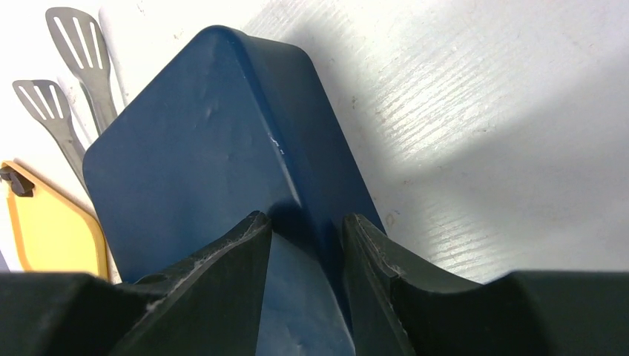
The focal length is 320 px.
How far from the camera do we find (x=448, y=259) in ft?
0.555

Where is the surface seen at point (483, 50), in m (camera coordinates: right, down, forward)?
(0.076, -0.056, 0.141)

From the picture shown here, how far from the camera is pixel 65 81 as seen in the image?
36.6 centimetres

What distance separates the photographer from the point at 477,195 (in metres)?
0.155

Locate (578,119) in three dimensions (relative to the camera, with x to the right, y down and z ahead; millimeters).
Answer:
(108, -24, 128)

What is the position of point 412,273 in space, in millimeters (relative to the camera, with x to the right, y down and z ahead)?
(24, 23, 78)

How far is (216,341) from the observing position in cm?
7.0

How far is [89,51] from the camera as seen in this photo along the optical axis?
0.950ft

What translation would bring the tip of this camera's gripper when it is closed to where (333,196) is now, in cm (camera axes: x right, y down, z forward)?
(1.3, -0.9, 0.0)

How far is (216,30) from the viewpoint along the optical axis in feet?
0.471

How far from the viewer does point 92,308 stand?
3.4 cm

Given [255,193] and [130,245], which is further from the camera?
[130,245]

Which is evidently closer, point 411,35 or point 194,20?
point 411,35

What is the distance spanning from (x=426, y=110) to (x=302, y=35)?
85mm

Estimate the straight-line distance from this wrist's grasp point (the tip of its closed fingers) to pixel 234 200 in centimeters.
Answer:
3.5

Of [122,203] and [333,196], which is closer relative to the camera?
[333,196]

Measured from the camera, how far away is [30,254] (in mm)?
578

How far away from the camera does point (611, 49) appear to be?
4.68 inches

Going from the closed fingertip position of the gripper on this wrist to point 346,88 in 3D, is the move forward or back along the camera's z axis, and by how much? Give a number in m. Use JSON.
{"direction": "forward", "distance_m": 0.031}

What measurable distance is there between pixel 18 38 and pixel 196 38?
1.408 feet

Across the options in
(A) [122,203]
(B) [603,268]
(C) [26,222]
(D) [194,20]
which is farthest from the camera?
(C) [26,222]

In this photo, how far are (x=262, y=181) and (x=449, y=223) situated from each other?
0.320 ft

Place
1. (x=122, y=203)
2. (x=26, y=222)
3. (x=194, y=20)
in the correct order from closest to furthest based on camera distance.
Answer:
(x=122, y=203)
(x=194, y=20)
(x=26, y=222)

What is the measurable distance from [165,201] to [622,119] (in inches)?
8.49

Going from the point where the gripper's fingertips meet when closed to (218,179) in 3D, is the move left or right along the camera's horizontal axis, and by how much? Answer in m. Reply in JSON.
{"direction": "left", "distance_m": 0.043}

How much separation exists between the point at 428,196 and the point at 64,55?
1.039ft

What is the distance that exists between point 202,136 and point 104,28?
23.5 cm
